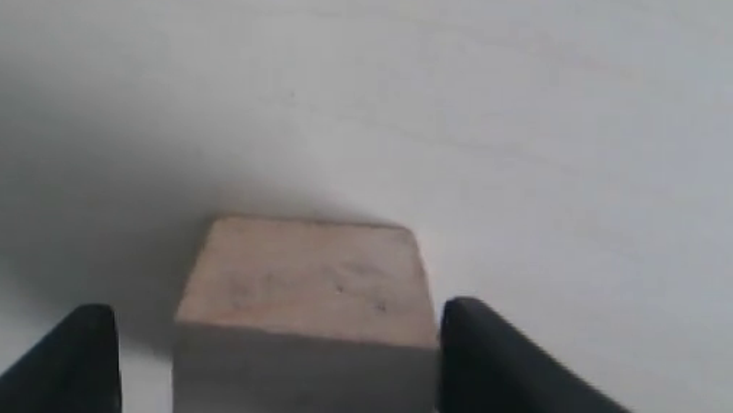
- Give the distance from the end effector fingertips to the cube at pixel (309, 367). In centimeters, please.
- 1.6 cm
